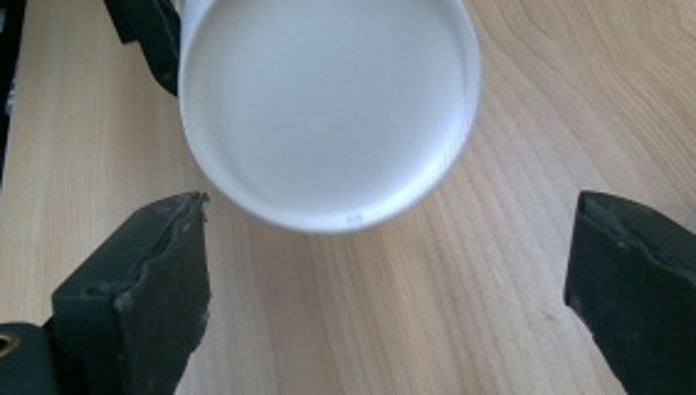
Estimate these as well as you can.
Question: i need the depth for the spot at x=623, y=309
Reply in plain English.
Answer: In camera coordinates, the spot at x=623, y=309 has a depth of 3.2 in.

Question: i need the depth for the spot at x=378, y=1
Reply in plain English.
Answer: In camera coordinates, the spot at x=378, y=1 has a depth of 3.9 in.

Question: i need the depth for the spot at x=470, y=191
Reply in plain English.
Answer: In camera coordinates, the spot at x=470, y=191 has a depth of 7.8 in.

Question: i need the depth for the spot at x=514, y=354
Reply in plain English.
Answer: In camera coordinates, the spot at x=514, y=354 has a depth of 6.6 in.

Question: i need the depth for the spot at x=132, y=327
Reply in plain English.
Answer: In camera coordinates, the spot at x=132, y=327 has a depth of 2.6 in.

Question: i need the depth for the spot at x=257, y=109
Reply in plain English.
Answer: In camera coordinates, the spot at x=257, y=109 has a depth of 4.1 in.

